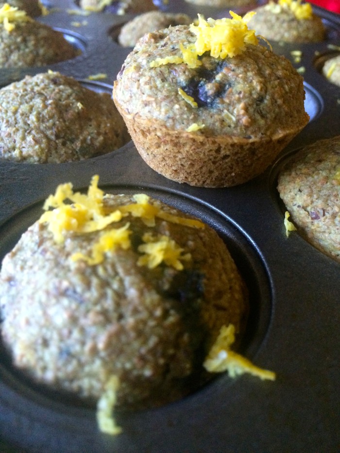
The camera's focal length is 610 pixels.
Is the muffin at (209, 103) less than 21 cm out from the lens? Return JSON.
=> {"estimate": true}
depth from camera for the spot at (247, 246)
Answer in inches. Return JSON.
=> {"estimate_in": 6.3}
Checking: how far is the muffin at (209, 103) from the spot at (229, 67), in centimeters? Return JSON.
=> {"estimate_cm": 1.1}
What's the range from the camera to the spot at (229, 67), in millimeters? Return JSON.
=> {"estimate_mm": 154}
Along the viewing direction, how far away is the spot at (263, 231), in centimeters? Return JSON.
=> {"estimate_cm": 16.1}
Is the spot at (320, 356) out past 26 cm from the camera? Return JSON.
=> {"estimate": false}
